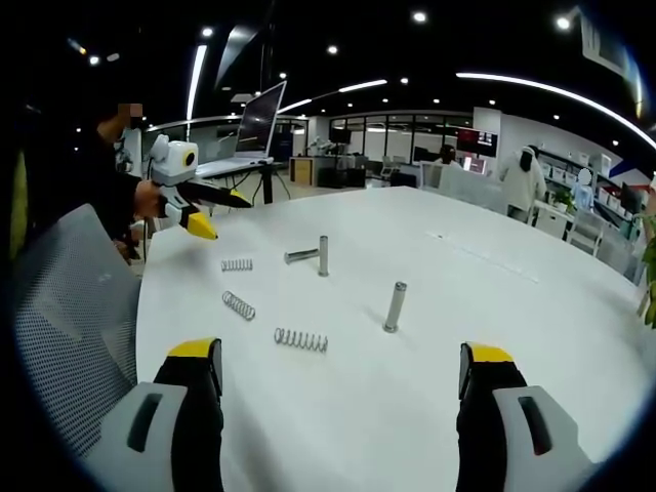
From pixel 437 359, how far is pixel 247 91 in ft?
19.914

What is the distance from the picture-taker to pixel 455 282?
298 millimetres

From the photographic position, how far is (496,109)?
11.417ft

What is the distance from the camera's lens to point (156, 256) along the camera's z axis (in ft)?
1.083

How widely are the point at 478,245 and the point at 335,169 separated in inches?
186.86

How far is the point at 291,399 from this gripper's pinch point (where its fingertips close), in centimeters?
7.1

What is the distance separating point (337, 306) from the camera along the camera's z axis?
250 millimetres

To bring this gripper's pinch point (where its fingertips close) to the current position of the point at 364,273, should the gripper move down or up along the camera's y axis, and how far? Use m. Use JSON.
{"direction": "up", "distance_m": 0.028}

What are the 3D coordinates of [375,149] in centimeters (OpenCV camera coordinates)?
(113.6, -296.4, 580.0)

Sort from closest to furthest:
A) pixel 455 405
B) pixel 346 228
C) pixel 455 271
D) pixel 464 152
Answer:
pixel 455 405
pixel 455 271
pixel 346 228
pixel 464 152

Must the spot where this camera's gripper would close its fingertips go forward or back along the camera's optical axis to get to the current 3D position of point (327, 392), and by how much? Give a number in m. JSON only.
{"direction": "forward", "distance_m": 0.024}

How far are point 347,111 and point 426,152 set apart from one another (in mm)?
2793

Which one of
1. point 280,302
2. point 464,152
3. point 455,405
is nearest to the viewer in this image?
point 455,405

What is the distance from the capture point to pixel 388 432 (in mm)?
115

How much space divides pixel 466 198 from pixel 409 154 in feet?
16.875

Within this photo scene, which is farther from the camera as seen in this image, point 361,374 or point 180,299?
point 180,299

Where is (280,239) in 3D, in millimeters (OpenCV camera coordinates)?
(-113, -22, 423)

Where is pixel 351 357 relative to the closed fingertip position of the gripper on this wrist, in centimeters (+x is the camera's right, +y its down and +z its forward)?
(0.9, 3.7, 5.9)

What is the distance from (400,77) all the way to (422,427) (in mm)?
5407

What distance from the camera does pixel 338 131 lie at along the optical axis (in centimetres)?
445.6

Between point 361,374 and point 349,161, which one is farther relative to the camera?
point 349,161

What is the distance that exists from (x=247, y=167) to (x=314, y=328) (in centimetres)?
47.8

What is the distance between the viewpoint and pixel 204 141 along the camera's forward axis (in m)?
4.588

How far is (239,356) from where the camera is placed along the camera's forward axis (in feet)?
0.570

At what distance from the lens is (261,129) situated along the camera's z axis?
21.84 inches

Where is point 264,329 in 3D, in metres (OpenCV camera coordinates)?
(-0.076, 0.084, 0.210)

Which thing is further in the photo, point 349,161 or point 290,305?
point 349,161
